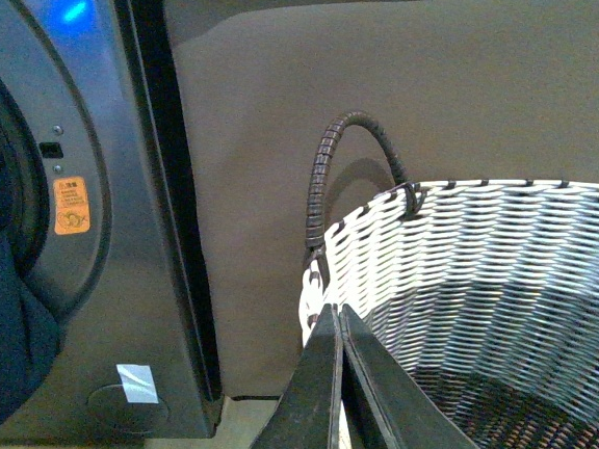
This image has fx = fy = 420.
### Need depth of the white woven basket at pixel (479, 268) from the camera. Report lengths in inches.
Approx. 17.8 inches

